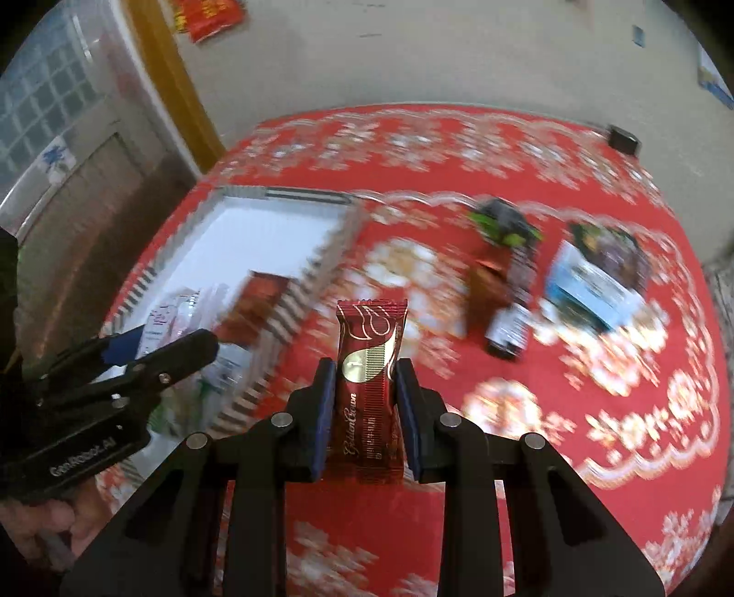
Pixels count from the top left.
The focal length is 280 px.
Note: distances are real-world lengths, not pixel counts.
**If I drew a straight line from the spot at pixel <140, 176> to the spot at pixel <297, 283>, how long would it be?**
24.1 inches

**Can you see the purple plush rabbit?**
No

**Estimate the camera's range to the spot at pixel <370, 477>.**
4.0 inches

